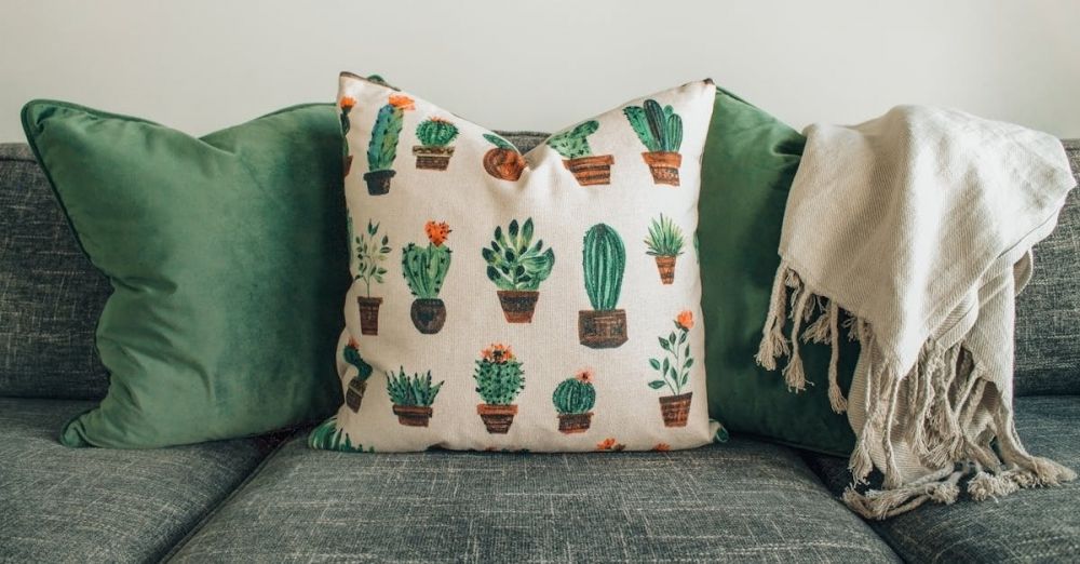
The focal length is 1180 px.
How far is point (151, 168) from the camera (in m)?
1.406
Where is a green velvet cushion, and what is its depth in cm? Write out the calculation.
Location: (746, 284)
Edges: (727, 93), (779, 440)
Size in pixels = √((779 - 727)² + (440 - 93)²) = 351 px
True size ≈ 42.8 cm
Distance from the camera = focal length × true size / size in pixels = 1180 × 42.8 / 351 = 143.9 cm
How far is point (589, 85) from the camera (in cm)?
183.5
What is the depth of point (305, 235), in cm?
148.8
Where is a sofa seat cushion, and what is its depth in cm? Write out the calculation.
Location: (536, 511)
Edges: (174, 554), (854, 517)
Size in pixels = √((854 - 174)² + (554 - 517)²) = 681 px
True size ≈ 71.5 cm
Distance from the camera = focal length × true size / size in pixels = 1180 × 71.5 / 681 = 123.9 cm
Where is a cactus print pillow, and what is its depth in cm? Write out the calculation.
Location: (521, 281)
Edges: (349, 294), (696, 268)
Size in pixels = √((696 - 349)² + (294 - 268)²) = 348 px
True size ≈ 40.3 cm
Distance from the camera = focal length × true size / size in pixels = 1180 × 40.3 / 348 = 136.6 cm
